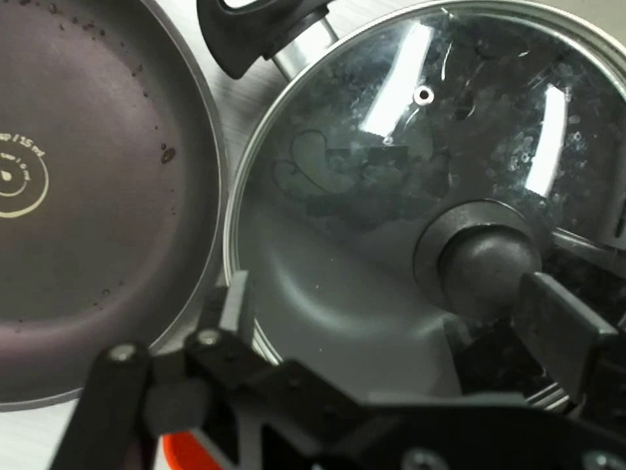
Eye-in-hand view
(1) Distance of the knob at 488,268 from camera < 10 centimeters? True or false?
Solution: false
(2) Range to the lid at 358,228?
Solution: 25.8 centimeters
(3) So how far away from us is the point at 153,161 in this picture?
Solution: 34.4 centimeters
(4) I want to know how far the point at 67,180 is from the point at 19,217.
Solution: 4.6 centimeters
(5) By how much does the camera's distance to the point at 447,140 exceed its distance to the point at 228,304?
Solution: 10.9 centimeters
(6) Is the camera more than 19 centimeters away from the point at 625,211? True or false?
Solution: true
(7) What's the z-distance of the point at 19,217 from the camera?
Solution: 34.3 centimeters
(8) Need depth of the point at 67,180 from the camera.
Solution: 34.1 centimeters
